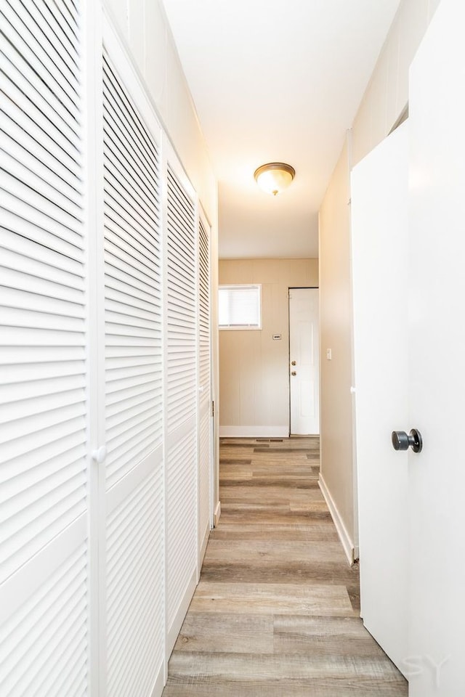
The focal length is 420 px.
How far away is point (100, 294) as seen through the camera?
938mm

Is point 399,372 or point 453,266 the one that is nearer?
point 453,266

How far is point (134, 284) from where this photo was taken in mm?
1202

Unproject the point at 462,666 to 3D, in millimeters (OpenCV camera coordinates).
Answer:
(458, 634, 827)

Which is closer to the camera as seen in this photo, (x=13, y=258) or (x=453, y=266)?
(x=13, y=258)

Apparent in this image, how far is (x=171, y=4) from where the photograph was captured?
156cm

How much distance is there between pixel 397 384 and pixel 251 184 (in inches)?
93.4

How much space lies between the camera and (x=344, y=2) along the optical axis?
5.10 feet

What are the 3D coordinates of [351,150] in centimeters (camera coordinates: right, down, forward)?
(72, -120, 251)

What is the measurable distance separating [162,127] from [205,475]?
196 centimetres

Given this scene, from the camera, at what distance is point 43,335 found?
714mm

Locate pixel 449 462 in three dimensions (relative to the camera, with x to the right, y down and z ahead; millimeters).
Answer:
(460, 243, 882)

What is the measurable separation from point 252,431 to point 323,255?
9.99 feet

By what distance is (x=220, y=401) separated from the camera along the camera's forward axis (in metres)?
5.91

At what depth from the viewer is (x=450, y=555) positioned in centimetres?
87

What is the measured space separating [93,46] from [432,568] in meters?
1.39

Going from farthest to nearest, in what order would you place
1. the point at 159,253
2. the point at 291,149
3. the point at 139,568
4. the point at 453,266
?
the point at 291,149, the point at 159,253, the point at 139,568, the point at 453,266

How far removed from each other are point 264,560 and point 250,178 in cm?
268

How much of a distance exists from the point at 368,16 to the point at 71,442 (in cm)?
189

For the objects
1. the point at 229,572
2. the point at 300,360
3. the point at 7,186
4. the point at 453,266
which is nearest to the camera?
the point at 7,186

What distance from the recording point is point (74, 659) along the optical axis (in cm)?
82

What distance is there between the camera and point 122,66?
3.59 feet

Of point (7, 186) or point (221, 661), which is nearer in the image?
point (7, 186)
